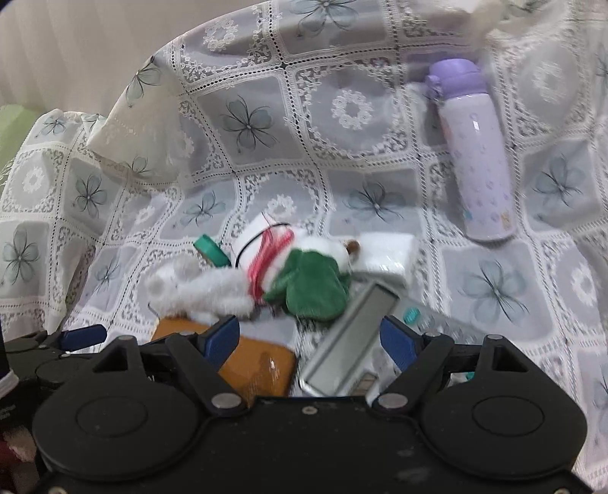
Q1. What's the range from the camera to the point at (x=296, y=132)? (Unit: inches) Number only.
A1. 11.6

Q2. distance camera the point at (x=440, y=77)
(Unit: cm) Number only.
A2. 22.2

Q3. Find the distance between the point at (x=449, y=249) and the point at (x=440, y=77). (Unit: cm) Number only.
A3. 18.0

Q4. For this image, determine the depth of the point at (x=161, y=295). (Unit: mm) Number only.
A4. 248

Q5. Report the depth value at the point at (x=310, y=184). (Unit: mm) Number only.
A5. 360

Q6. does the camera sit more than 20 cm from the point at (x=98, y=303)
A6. Yes

